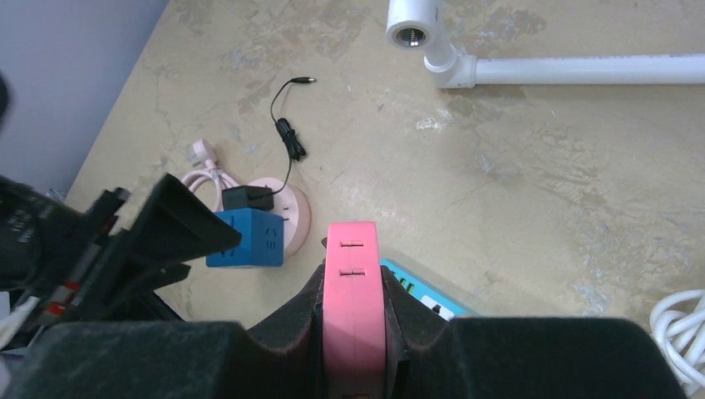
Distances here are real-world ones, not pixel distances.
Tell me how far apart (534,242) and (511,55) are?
202 mm

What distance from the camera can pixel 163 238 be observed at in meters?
0.24

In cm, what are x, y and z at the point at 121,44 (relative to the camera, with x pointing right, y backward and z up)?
(-41.3, -62.0, 27.9)

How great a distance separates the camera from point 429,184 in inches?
15.55

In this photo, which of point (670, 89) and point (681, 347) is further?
point (670, 89)

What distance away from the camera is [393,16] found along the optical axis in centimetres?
26.3

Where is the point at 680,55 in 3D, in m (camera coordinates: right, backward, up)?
(0.279, -0.310, 0.130)

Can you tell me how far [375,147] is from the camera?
1.403 feet

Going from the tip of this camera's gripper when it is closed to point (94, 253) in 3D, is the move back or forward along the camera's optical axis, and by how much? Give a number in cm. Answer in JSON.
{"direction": "forward", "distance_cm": 7.8}

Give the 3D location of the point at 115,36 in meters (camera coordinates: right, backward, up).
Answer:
(-0.417, -0.609, 0.288)

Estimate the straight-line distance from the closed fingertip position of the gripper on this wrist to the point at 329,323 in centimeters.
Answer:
5.3

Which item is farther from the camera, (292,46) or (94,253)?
(292,46)

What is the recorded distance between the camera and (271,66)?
510mm

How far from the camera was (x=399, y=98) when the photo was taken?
42.7cm

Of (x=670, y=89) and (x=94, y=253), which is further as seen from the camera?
(x=670, y=89)

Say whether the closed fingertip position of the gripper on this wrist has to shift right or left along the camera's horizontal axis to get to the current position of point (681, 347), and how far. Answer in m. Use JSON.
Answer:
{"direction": "right", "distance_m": 0.032}

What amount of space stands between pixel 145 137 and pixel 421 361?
2.143 ft

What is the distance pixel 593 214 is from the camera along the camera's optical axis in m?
0.33

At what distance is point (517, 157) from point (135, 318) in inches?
21.01

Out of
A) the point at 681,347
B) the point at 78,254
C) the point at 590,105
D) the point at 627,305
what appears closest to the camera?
the point at 681,347

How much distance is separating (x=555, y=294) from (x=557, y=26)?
0.28 metres

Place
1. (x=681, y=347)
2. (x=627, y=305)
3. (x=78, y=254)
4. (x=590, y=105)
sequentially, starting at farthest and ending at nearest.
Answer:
(x=590, y=105)
(x=627, y=305)
(x=78, y=254)
(x=681, y=347)

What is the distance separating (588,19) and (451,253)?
278 millimetres

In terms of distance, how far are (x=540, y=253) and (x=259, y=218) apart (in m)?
0.28

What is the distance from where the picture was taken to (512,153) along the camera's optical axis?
1.210 ft

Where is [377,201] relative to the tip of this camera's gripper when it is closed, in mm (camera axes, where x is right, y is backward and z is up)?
(22, -266, 30)

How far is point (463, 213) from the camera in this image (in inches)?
14.81
